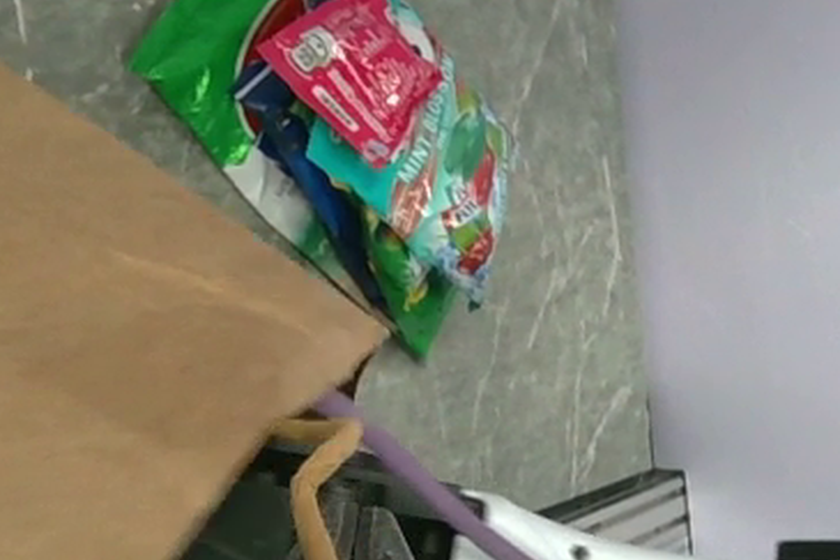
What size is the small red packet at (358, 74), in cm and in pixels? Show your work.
Actual size ~ 8.6 cm
Endpoints: (313, 9), (405, 141)
Size in pixels = sqrt((405 - 313)**2 + (141 - 9)**2) = 161 px
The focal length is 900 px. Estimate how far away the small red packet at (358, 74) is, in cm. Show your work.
Depth = focal length * actual size / size in pixels = 900 * 8.6 / 161 = 48.1 cm
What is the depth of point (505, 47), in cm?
74.6
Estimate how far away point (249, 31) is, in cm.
51.4
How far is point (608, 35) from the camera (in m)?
0.864
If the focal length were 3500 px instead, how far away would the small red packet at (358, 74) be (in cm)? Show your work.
Depth = focal length * actual size / size in pixels = 3500 * 8.6 / 161 = 187.0 cm
